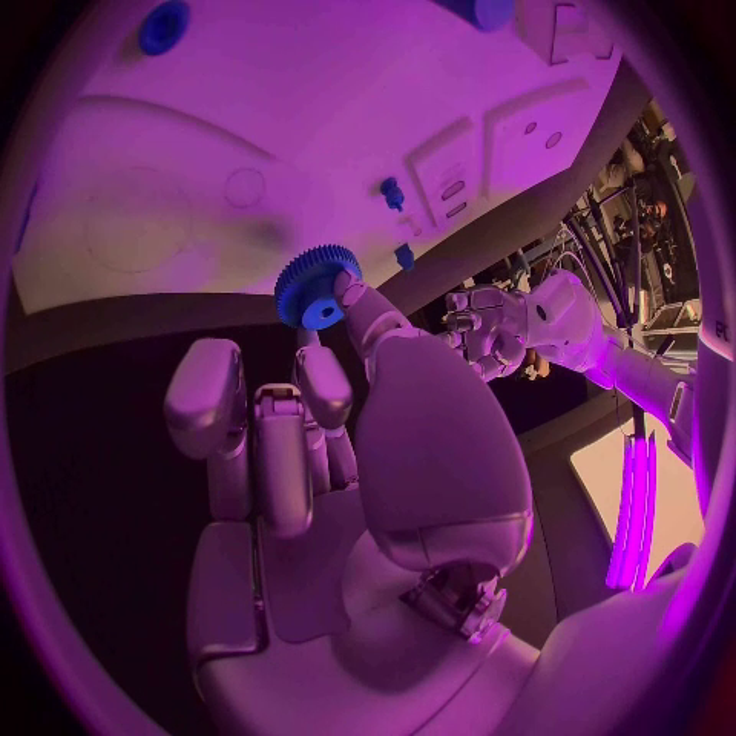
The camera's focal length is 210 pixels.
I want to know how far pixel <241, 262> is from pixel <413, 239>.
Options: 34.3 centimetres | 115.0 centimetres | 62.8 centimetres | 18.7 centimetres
18.7 centimetres
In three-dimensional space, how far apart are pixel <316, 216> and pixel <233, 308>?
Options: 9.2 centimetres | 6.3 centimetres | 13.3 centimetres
13.3 centimetres
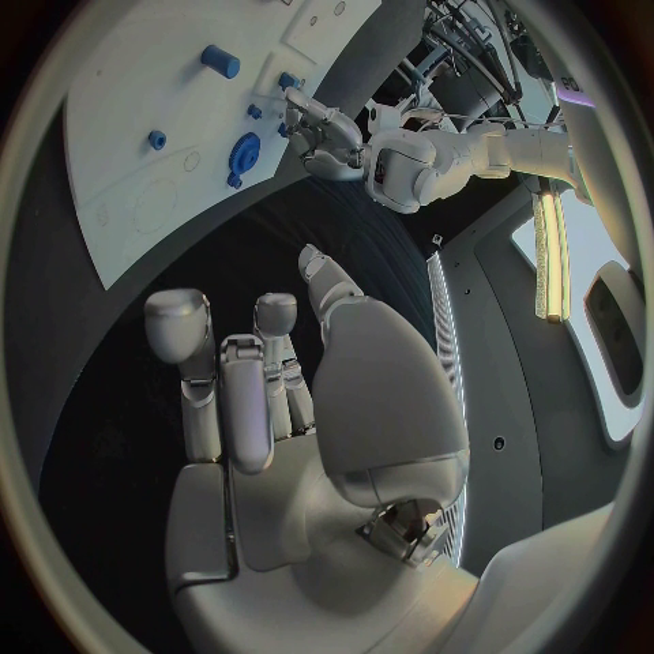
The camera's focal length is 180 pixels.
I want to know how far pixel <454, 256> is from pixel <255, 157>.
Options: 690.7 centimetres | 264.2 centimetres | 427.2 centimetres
264.2 centimetres
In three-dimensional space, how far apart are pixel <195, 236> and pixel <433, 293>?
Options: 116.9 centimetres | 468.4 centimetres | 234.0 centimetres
234.0 centimetres
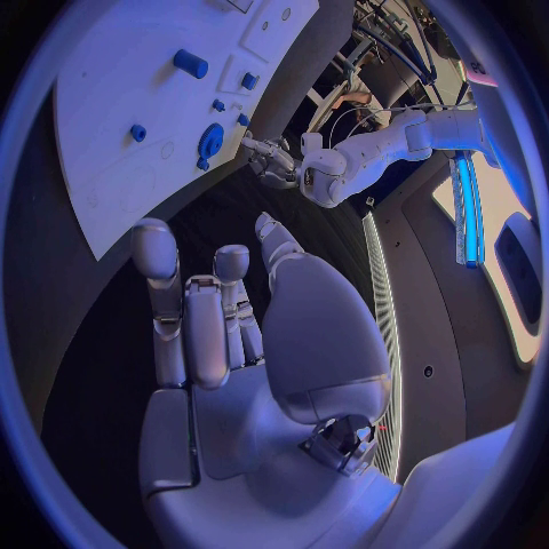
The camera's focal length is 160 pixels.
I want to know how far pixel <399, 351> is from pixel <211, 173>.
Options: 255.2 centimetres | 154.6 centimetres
154.6 centimetres
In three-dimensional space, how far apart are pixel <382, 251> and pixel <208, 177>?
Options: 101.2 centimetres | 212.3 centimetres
212.3 centimetres
